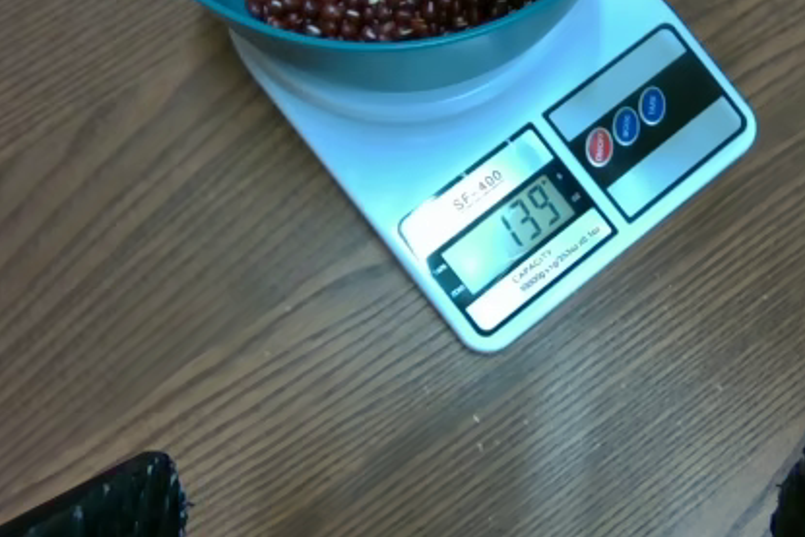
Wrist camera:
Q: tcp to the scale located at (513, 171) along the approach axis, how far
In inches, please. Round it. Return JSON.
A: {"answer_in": 7}
